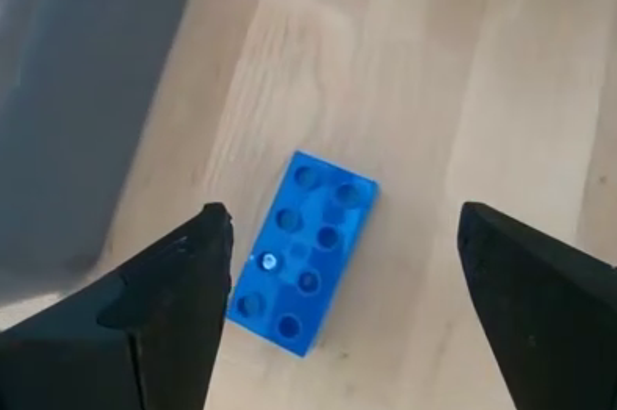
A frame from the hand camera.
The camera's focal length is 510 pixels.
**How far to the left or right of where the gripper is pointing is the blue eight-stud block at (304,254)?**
0.009 m to the left or so.

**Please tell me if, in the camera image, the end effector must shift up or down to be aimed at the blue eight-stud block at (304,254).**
Move the hand down.

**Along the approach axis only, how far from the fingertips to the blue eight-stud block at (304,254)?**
0.051 m forward.

